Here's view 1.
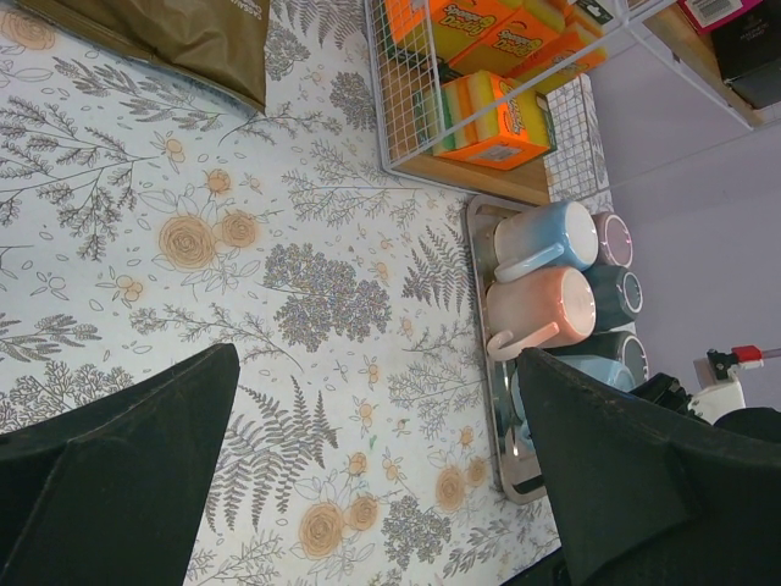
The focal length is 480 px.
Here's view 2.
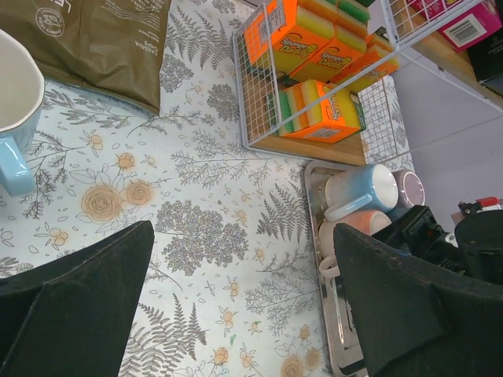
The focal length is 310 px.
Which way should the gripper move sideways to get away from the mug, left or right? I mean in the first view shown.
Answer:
Left.
